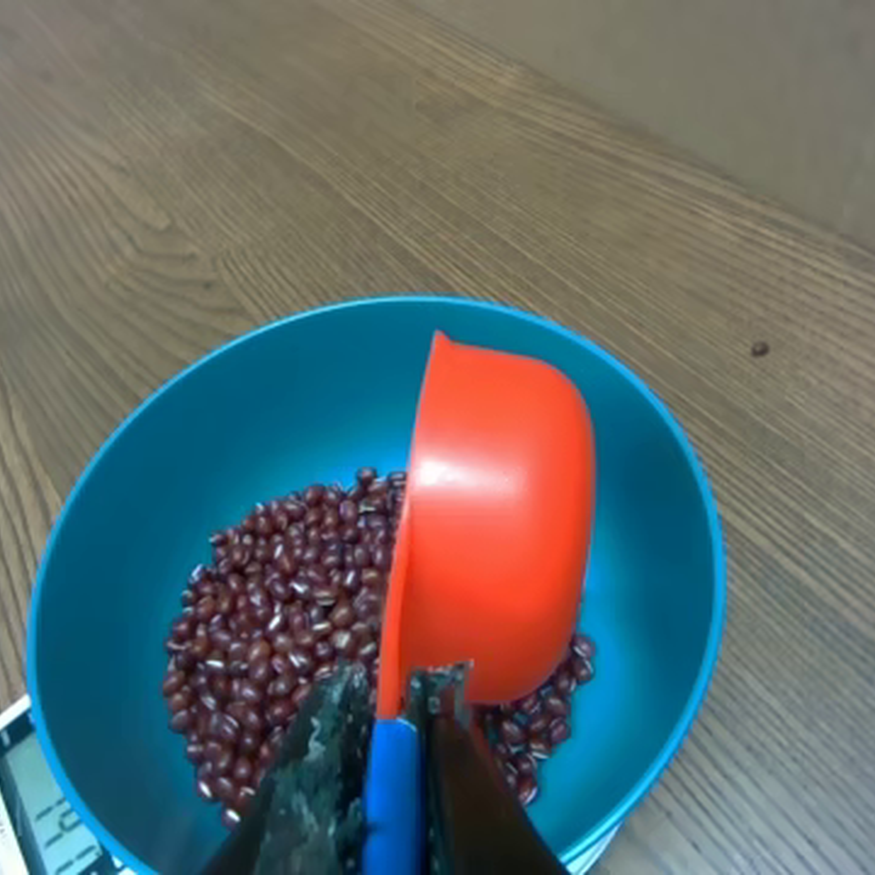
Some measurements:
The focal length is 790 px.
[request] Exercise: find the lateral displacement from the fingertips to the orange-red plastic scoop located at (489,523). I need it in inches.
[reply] It's 0.5 in to the right.
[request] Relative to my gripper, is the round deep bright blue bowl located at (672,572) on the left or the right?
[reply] For the round deep bright blue bowl located at (672,572), it's right.
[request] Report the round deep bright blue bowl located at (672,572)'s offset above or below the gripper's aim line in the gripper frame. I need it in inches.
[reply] The TCP, moving up or down in the gripper's frame to center on the round deep bright blue bowl located at (672,572), needs to go 1.6 in down.
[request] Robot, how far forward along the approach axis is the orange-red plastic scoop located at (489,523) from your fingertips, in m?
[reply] 0.027 m more.
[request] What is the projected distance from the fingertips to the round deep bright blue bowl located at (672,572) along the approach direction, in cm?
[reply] The round deep bright blue bowl located at (672,572) is 9.3 cm ahead.
